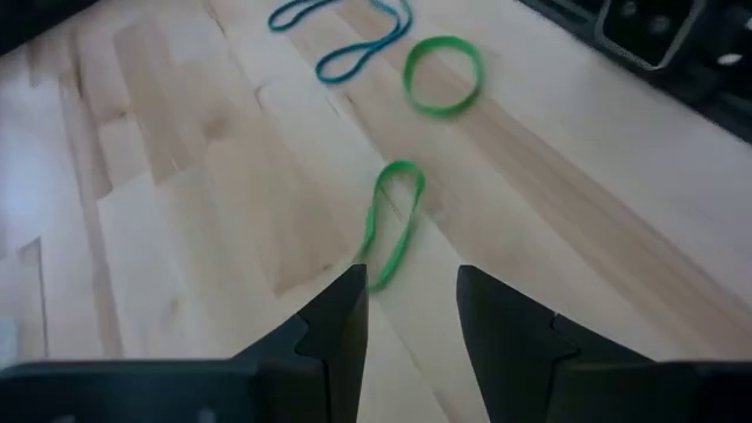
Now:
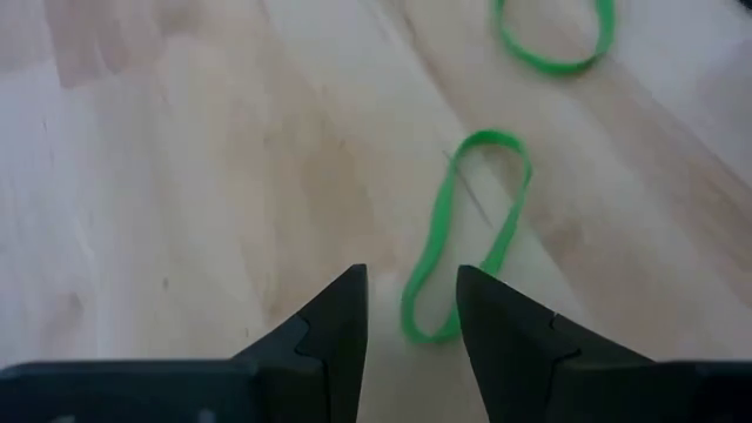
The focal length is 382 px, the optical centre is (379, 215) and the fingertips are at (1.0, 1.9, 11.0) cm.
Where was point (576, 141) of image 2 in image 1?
[458, 156]
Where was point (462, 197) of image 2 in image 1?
[384, 205]
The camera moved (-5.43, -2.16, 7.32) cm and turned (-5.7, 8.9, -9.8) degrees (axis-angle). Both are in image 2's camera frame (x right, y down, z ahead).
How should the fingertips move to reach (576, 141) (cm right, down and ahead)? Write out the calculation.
Same point in image 1: (458, 156)
Lens distortion: small
With the camera's turn undone = (458, 156) rotated by (5.7, -8.9, 9.8) degrees = (411, 128)
Disparity in x = 411 - 576 = -165 px
Pixels from centre = 411 - 379 = 32 px
Depth = (focal length * move right - pixels from centre * move ahead) / disparity = (382 * (-5.43) - 32 * 7.32) / (-165) = (-2074.26 - 234.24) / (-165) = -2308.5 / (-165) = 14.0 cm
Right of the camera = (x - centre x) * depth / focal length = (576 - 379) * 14.0 / 382 = 7.2 cm
Down from the camera = (y - centre y) * depth / focal length = (141 - 215) * 14.0 / 382 = -2.7 cm
Offset = (right, down, depth) - fingertips = (7.2, -2.7, 14.0) - (1.0, 1.9, 11.0) = (6.2, -4.6, 3.0) cm
If I closed now, would that point be between the fingertips? no
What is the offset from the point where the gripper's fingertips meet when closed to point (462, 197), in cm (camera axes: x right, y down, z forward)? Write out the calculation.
Same point in image 1: (384, 205)
Lens distortion: small
With the camera's turn undone = (384, 205) rotated by (5.7, -8.9, 9.8) degrees = (329, 162)
Disparity in x = 329 - 462 = -133 px
Pixels from centre = 329 - 379 = -50 px
Depth = (focal length * move right - pixels from centre * move ahead) / disparity = (382 * (-5.43) - (-50) * 7.32) / (-133) = (-2074.26 - (-366)) / (-133) = -1708.26 / (-133) = 12.8 cm
Right of the camera = (x - centre x) * depth / focal length = (462 - 379) * 12.8 / 382 = 2.8 cm
Down from the camera = (y - centre y) * depth / focal length = (197 - 215) * 12.8 / 382 = -0.6 cm
Offset = (right, down, depth) - fingertips = (2.8, -0.6, 12.8) - (1.0, 1.9, 11.0) = (1.8, -2.5, 1.8) cm
If I closed now, would that point be between the fingertips? no
